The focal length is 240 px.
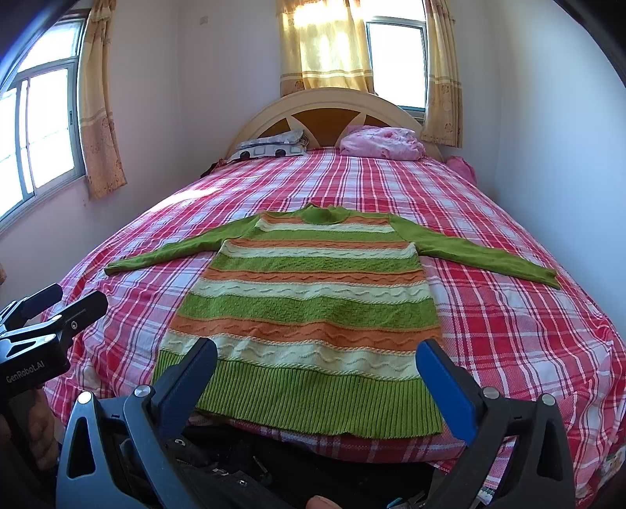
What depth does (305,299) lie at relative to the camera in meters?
0.353

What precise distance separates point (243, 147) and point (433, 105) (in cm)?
153.6

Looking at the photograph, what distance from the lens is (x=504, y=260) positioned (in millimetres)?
414

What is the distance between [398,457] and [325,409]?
100 mm

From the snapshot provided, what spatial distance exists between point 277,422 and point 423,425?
15.1cm

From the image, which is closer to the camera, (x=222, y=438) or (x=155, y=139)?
(x=222, y=438)

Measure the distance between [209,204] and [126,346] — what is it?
62.8cm

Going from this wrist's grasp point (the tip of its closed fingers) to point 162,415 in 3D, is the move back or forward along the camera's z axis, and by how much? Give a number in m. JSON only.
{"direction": "back", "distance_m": 0.071}

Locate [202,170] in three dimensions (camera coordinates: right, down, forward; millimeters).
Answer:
(-1127, -979, 2068)

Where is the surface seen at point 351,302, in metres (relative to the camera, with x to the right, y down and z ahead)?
(0.052, 0.048, 0.345)

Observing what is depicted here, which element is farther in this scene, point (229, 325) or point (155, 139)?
point (155, 139)

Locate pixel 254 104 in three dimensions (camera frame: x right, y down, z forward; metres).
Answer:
(-0.542, -1.442, 1.703)

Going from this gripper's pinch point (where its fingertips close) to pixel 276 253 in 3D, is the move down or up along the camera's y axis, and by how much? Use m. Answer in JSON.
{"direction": "up", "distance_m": 0.066}

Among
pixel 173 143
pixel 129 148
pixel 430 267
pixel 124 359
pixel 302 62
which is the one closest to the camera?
pixel 124 359

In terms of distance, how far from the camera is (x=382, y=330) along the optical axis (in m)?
0.306

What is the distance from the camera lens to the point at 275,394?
23.6 centimetres

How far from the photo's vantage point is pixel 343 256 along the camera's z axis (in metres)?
0.451

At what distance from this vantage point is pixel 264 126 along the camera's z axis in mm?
1768

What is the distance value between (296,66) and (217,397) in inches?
84.45

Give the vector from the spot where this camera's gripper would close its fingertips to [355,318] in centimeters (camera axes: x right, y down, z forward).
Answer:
(5.3, 3.2, 19.6)

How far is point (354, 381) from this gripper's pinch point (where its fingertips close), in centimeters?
15.2

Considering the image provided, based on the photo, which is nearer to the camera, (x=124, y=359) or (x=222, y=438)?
(x=222, y=438)

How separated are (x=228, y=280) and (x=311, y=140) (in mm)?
1763

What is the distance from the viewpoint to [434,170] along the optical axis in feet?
3.770

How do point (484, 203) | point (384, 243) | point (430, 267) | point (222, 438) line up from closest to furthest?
point (222, 438) < point (430, 267) < point (384, 243) < point (484, 203)

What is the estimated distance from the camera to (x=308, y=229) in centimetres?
55.9

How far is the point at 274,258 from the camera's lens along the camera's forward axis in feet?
1.493
